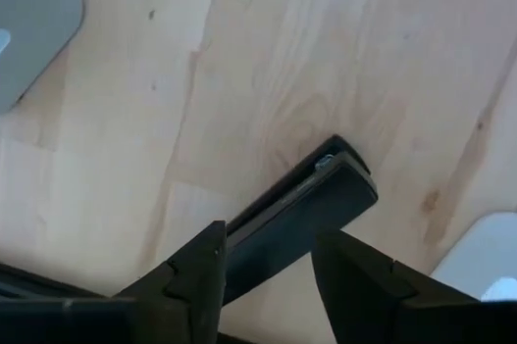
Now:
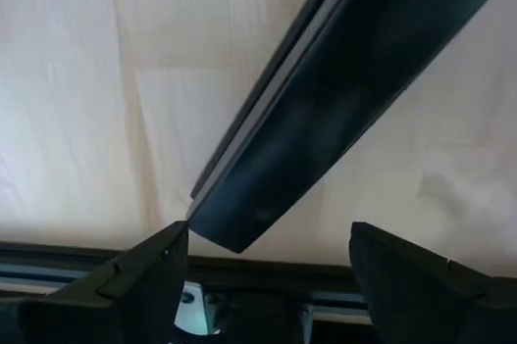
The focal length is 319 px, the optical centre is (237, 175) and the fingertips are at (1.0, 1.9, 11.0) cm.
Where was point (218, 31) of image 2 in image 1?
[231, 176]
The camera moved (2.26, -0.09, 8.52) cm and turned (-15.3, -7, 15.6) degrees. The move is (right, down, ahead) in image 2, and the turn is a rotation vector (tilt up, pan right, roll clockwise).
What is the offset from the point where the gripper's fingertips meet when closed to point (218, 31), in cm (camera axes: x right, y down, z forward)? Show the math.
Match in image 1: (231, 176)
Lens distortion: small
Corrected for the turn = (231, 176) rotated by (15.3, 7, -15.6) degrees = (259, 86)
Disparity in y = 86 - 31 = 55 px
Pixels from centre = 86 - 175 = -89 px
Depth = (focal length · move down - pixels from centre · move ahead) / disparity = (319 · (-0.09) - (-89) · 8.52) / 55 = (-28.71 - (-758.28)) / 55 = 729.57 / 55 = 13.3 cm
Right of the camera = (x - centre x) · depth / focal length = (218 - 237) · 13.3 / 319 = -0.8 cm
Down from the camera = (y - centre y) · depth / focal length = (31 - 175) · 13.3 / 319 = -6.0 cm
Offset = (right, down, depth) - fingertips = (-0.8, -6.0, 13.3) - (1.0, 1.9, 11.0) = (-1.8, -7.9, 2.3) cm
Between the fingers? no
